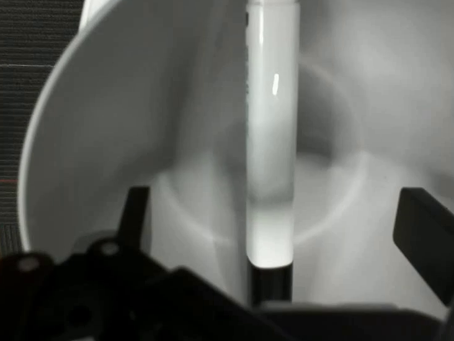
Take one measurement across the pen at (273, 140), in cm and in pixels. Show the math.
True span ≈ 1.9 cm
Edges: (246, 140), (296, 141)
Apparent span = √((296 − 246)² + (141 − 140)²) = 50 px
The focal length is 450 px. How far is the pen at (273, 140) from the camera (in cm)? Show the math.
Depth = focal length × true span ÷ apparent span = 450 × 1.9 ÷ 50 = 17.1 cm
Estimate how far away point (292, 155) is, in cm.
17.7
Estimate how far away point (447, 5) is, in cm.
14.1
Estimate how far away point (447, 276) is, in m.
0.129
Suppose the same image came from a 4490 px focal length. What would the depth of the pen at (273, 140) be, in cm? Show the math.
Depth = focal length × true span ÷ apparent span = 4490 × 1.9 ÷ 50 = 170.6 cm
